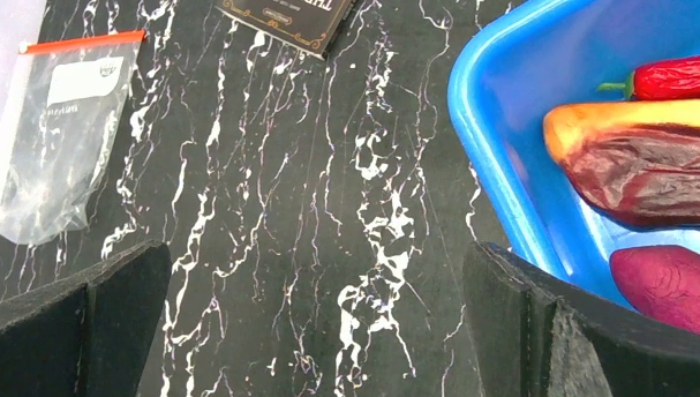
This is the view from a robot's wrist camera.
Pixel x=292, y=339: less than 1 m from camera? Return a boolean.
True

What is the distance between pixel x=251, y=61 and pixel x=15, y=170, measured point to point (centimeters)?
41.9 cm.

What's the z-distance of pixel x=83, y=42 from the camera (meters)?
0.662 m.

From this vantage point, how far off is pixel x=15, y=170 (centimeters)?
68.9 cm.

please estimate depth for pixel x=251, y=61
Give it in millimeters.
517 mm.

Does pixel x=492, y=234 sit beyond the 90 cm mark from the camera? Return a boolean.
False

